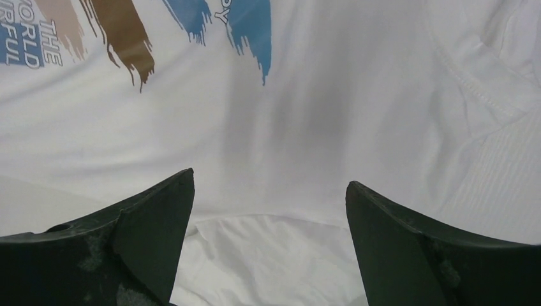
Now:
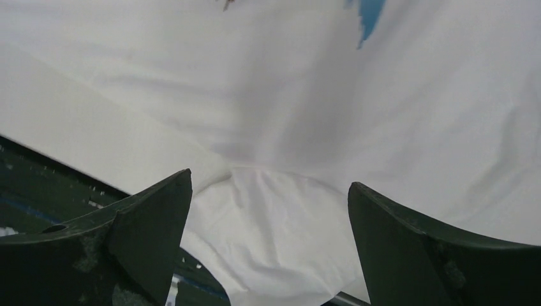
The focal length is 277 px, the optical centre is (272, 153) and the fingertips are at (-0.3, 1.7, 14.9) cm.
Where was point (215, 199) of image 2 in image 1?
[190, 253]
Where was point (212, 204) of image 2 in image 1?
[189, 258]
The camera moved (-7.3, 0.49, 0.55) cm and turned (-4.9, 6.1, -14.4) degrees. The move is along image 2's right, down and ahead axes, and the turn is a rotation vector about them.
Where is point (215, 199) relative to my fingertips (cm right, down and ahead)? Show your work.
In image 1: (190, 253)
Lens distortion: small
Without the rotation = (190, 253) rotated by (4.9, -6.1, 14.4) degrees = (139, 203)
Shift in x = 139 − 215 = -76 px
Pixels from centre = 139 − 272 = -133 px
Depth = (focal length × move right − pixels from centre × move ahead) / shift = (277 × (-7.3) − (-133) × 0.55) / (-76) = (-2022.1 − (-73.15)) / (-76) = -1948.95 / (-76) = 25.6 cm
Right of the camera = (x − centre x) × depth / focal length = (215 − 272) × 25.6 / 277 = -5.3 cm
Down from the camera = (y − centre y) × depth / focal length = (199 − 153) × 25.6 / 277 = 4.3 cm
Offset = (right, down, depth) − fingertips = (-5.3, 4.3, 25.6) − (-0.3, 1.7, 14.9) = (-5.0, 2.6, 10.7) cm
Is that point where the fingertips would close? no
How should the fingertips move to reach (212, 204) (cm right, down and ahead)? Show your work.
In image 1: (189, 258)
Lens distortion: small
Without the rotation = (189, 258) rotated by (4.9, -6.1, 14.4) degrees = (137, 208)
Shift in x = 137 − 212 = -75 px
Pixels from centre = 137 − 272 = -135 px
Depth = (focal length × move right − pixels from centre × move ahead) / shift = (277 × (-7.3) − (-135) × 0.55) / (-75) = (-2022.1 − (-74.25)) / (-75) = -1947.85 / (-75) = 26.0 cm
Right of the camera = (x − centre x) × depth / focal length = (212 − 272) × 26.0 / 277 = -5.6 cm
Down from the camera = (y − centre y) × depth / focal length = (204 − 153) × 26.0 / 277 = 4.8 cm
Offset = (right, down, depth) − fingertips = (-5.6, 4.8, 26.0) − (-0.3, 1.7, 14.9) = (-5.3, 3.1, 11.1) cm
Is that point where the fingertips would close? no
